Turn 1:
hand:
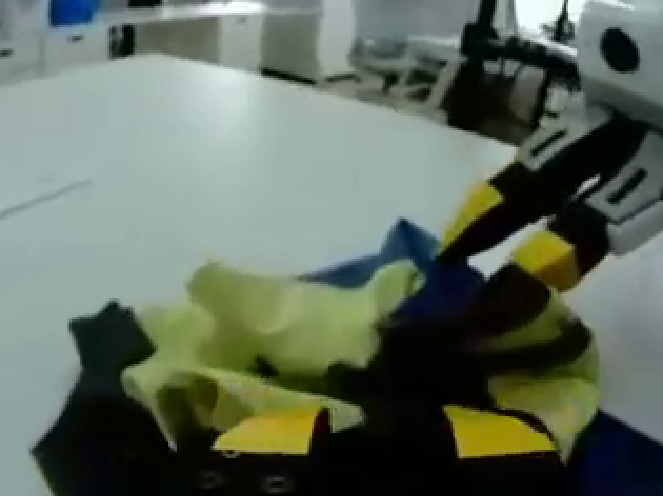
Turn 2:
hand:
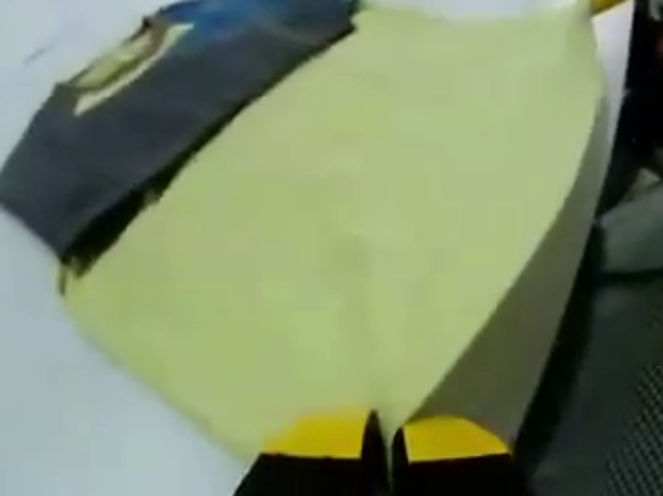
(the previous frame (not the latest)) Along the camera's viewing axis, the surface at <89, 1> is 184.2 centimetres out.
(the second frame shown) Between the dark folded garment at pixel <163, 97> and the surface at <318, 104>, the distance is 12.5 centimetres.
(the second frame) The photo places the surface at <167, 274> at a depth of 22.7 centimetres.
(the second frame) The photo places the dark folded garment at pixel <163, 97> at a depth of 31.4 centimetres.
